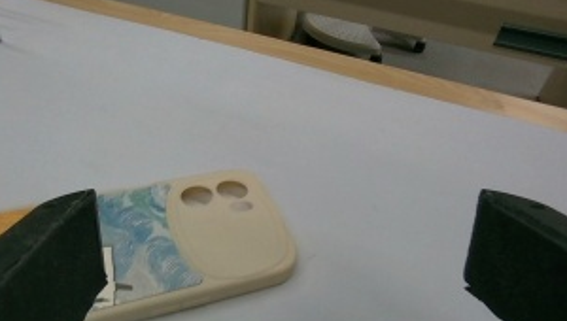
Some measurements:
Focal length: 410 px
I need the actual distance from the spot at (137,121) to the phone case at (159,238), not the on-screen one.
12.9 cm
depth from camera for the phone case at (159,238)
20.2 cm
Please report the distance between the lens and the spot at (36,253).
6.6 cm
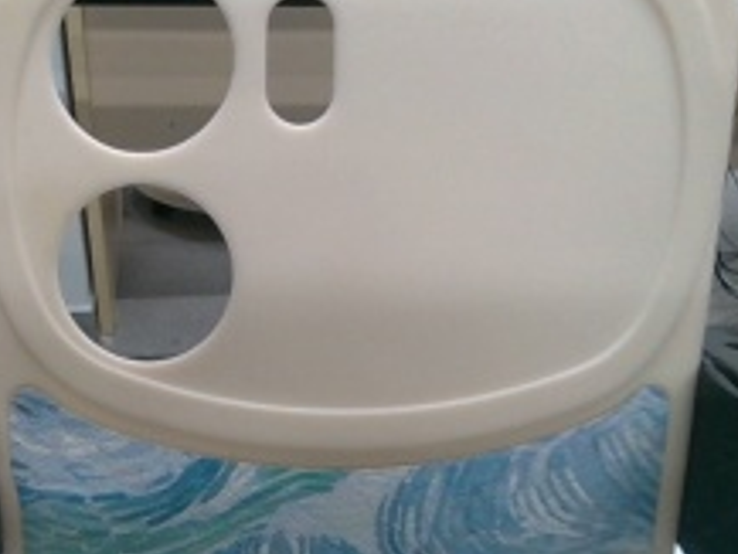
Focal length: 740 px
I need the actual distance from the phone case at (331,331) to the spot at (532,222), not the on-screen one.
2.2 cm
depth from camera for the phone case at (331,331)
7.5 cm
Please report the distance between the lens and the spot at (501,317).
7.7 cm
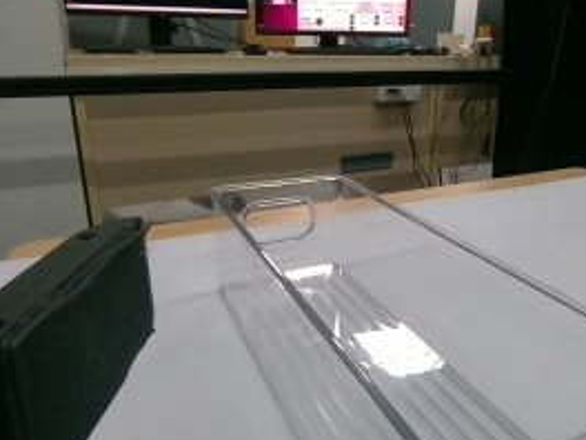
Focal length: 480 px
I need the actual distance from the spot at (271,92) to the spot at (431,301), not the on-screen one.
133.3 cm
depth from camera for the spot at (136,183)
147.4 cm
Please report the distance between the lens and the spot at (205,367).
26.5 cm
